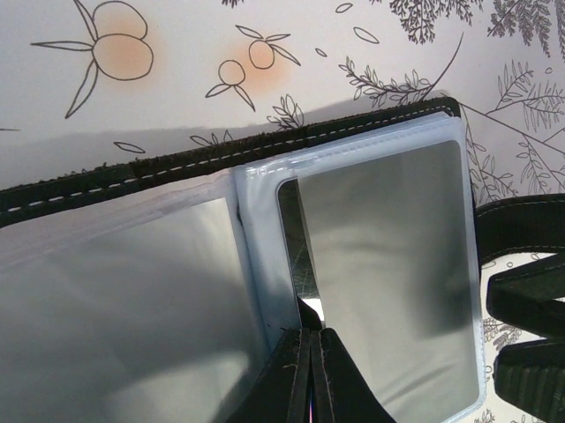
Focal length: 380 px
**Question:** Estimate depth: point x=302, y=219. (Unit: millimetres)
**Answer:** 88 mm

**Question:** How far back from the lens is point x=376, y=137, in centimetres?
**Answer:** 9.4 cm

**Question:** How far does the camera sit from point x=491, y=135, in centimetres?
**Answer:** 13.3 cm

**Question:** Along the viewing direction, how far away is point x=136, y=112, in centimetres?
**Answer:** 7.9 cm

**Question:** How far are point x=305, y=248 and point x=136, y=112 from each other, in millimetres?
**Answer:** 47 mm

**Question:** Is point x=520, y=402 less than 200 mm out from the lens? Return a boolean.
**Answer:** true

